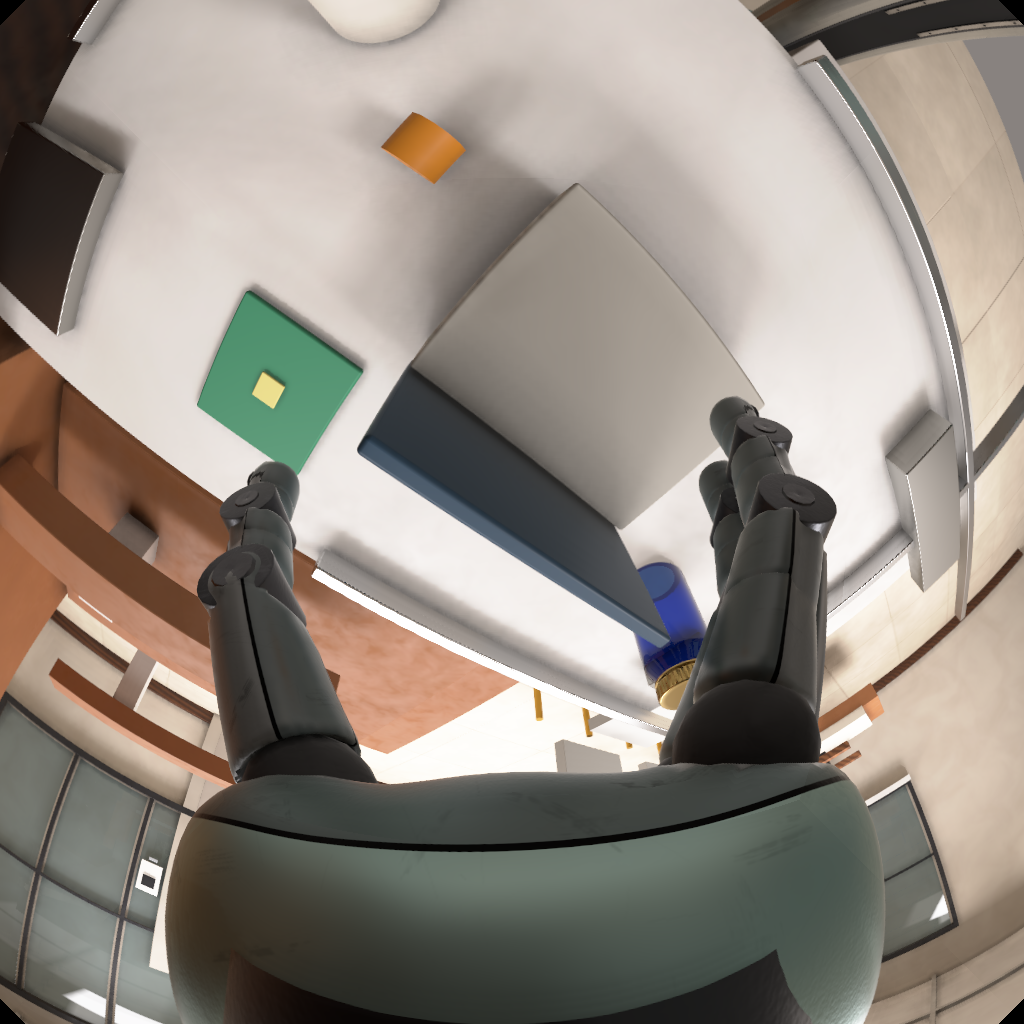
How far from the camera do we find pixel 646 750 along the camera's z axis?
275.2 cm

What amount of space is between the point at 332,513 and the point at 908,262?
0.518m

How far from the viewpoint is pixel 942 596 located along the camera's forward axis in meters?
2.048

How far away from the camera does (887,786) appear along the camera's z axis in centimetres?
206.9

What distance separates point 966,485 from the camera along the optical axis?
0.294 m

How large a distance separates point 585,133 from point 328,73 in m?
0.159

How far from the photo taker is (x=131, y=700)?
63.6 cm

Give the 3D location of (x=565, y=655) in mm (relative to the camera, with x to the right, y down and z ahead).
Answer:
(57, 153, 434)

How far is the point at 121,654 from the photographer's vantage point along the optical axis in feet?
6.669

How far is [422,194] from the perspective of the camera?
192 mm

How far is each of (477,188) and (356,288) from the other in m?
0.093

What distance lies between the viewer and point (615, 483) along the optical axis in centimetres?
24.0

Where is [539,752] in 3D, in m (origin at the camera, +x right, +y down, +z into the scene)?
(0.190, 1.662, 2.619)

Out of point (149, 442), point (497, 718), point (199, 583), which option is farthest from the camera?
point (497, 718)

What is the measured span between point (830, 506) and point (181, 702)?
360.6 cm

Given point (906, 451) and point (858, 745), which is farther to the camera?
point (858, 745)

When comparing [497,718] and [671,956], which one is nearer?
[671,956]

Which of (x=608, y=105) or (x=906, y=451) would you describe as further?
(x=906, y=451)

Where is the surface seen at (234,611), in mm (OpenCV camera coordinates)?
(-52, 19, 66)

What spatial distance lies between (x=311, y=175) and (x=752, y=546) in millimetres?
282

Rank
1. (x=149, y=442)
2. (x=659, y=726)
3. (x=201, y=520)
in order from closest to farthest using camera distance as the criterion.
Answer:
(x=149, y=442) < (x=201, y=520) < (x=659, y=726)

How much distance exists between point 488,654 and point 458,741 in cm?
249.6

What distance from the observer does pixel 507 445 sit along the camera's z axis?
0.222m
